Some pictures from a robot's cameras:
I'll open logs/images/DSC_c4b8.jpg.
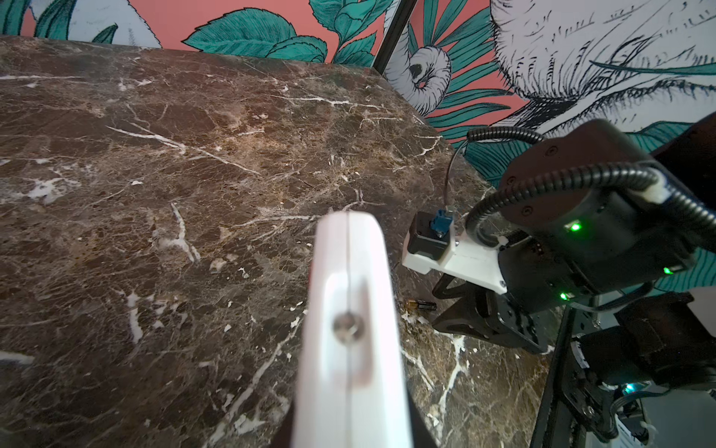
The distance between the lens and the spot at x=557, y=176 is 136 millimeters.
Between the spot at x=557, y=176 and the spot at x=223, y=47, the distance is 598 millimeters.
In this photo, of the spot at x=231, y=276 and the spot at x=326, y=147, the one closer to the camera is the spot at x=231, y=276.
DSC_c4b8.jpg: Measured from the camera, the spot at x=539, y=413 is 62 millimeters away.
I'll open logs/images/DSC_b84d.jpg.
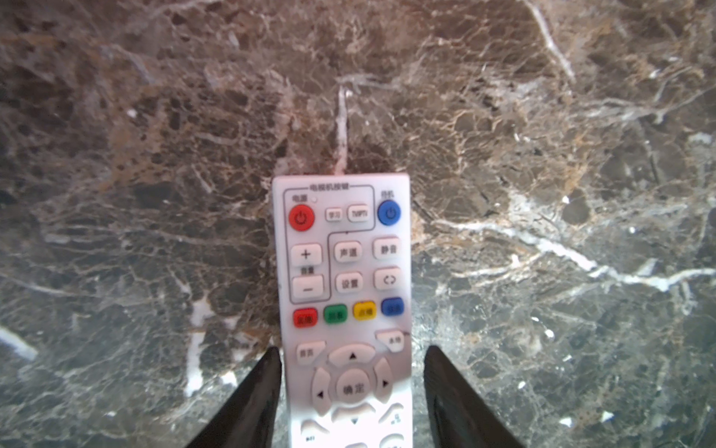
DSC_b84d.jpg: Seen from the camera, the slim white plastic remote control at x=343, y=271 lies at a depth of 86 millimeters.
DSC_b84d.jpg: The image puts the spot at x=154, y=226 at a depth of 92 millimeters.
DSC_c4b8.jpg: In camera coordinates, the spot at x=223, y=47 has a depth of 504 millimeters.
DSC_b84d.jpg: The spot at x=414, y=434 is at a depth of 124 millimeters.
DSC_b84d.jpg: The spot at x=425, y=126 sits 105 millimeters from the camera.
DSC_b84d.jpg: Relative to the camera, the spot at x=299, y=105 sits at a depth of 96 millimeters.
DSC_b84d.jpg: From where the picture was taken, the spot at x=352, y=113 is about 99 millimeters away.
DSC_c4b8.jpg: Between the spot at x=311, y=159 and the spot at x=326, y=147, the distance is 47 millimeters.
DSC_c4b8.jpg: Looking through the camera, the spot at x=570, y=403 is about 321 millimeters away.
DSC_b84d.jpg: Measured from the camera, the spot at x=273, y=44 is 91 millimeters away.
